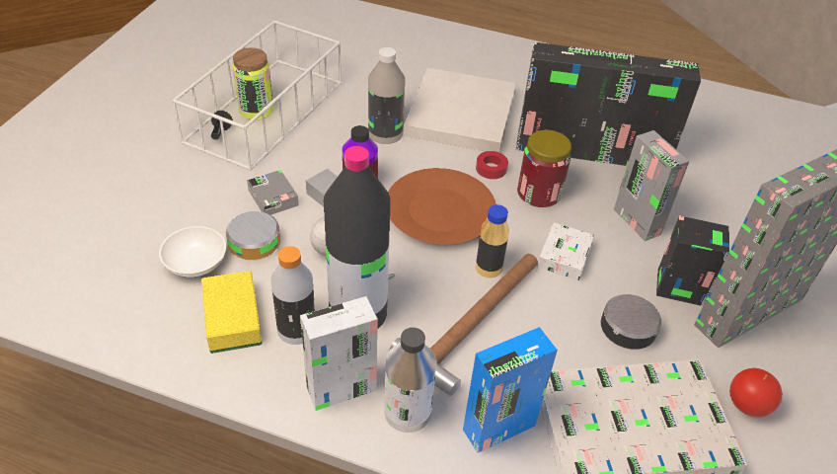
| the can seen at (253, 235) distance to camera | 4.1 ft |
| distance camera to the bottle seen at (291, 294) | 3.5 ft |
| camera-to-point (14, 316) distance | 3.8 ft |
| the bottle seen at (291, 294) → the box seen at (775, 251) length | 2.1 ft |
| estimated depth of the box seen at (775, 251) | 3.4 ft |
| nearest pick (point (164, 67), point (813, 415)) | Point (813, 415) |
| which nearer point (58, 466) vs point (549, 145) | Point (549, 145) |
